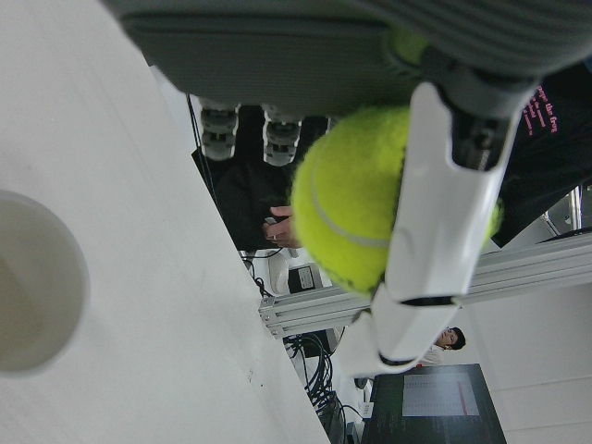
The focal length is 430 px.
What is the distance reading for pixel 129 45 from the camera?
0.534 m

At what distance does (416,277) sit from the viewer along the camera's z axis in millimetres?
92

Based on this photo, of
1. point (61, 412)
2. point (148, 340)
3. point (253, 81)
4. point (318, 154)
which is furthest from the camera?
point (148, 340)

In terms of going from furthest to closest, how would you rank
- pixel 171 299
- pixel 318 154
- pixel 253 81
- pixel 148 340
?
1. pixel 171 299
2. pixel 148 340
3. pixel 318 154
4. pixel 253 81

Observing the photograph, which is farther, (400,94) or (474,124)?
(400,94)

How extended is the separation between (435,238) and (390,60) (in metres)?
0.036

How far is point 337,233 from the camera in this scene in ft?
0.367

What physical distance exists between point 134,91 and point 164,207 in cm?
14.6

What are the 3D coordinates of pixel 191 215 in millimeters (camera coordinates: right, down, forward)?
(-142, -6, 570)

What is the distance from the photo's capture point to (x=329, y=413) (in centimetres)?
103.8

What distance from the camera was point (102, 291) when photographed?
0.390m

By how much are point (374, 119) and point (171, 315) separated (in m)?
0.430

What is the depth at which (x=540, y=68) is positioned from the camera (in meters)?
0.061

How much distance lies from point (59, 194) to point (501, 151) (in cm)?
38.2

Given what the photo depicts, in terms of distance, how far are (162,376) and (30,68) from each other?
0.316 meters

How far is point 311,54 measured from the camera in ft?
0.270

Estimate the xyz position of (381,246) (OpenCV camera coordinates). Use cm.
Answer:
(2.1, 0.7, 10.8)

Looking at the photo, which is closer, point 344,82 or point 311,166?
point 344,82

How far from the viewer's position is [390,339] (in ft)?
0.356

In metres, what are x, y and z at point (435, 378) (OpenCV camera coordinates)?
(0.406, 0.468, 1.261)

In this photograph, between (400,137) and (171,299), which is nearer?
(400,137)

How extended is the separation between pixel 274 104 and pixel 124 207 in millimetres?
389

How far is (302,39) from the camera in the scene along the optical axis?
0.078m
